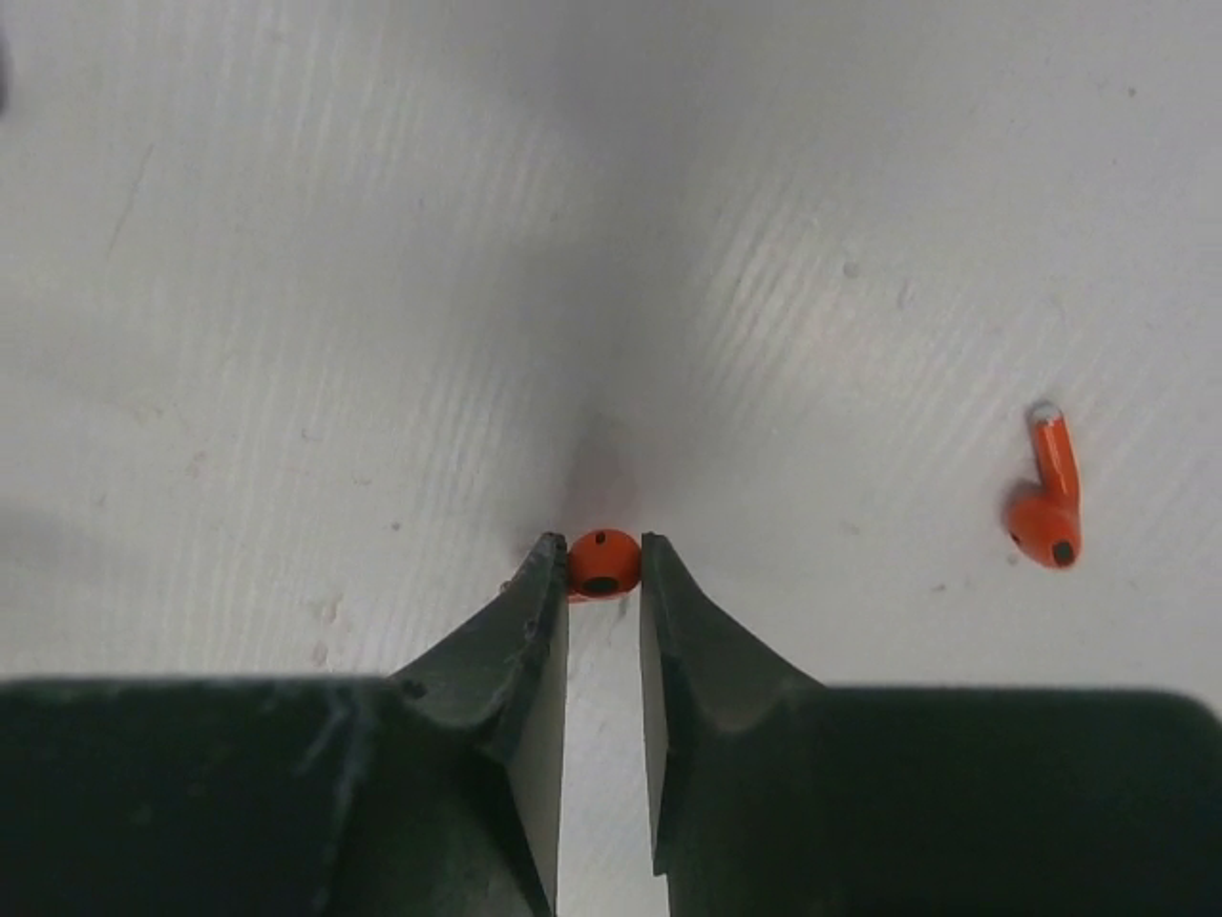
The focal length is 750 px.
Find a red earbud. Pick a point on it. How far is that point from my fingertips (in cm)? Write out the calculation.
Where the fingertips would meet: at (606, 552), depth ≈ 14.9 cm
Red earbud: at (1041, 516), depth ≈ 14.9 cm
Forward = object depth − fingertip depth = 14.9 − 14.9 = 0.0 cm
Right of the fingertips ≈ 8.8 cm
Down from the fingertips ≈ -0.7 cm
Distance = √(forward² + right² + down²) = √(0.0² + 8.8² + (-0.7)²) = 8.8 cm
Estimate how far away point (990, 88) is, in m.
0.13
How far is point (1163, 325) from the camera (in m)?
0.14
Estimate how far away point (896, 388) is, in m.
0.15
